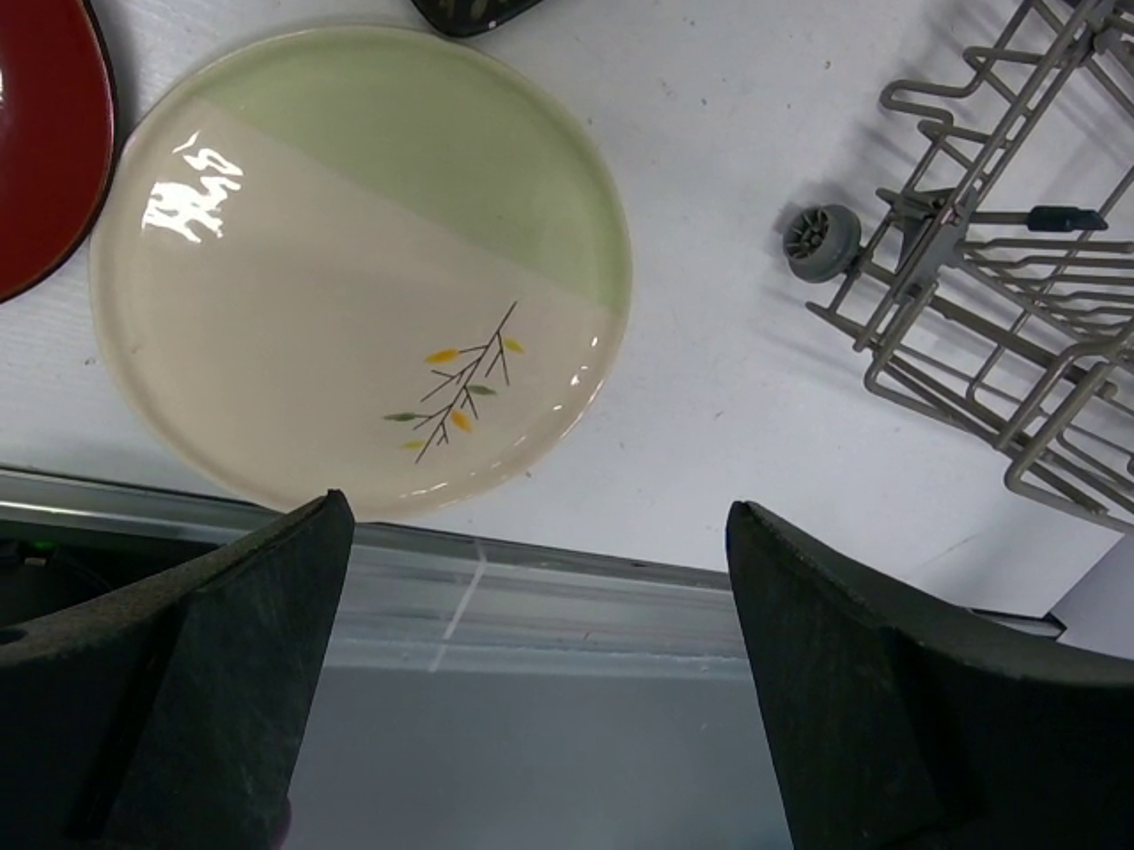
Suppose the cream plate at <360, 261> moved straight down the image without any sideways drift. Would it end up in the right half of the frame?
[A] yes
[B] no
-> B
To reach the cream plate at <360, 261> from the image centre, should the gripper move towards or away from the image's right edge?
[A] away from
[B] towards
-> A
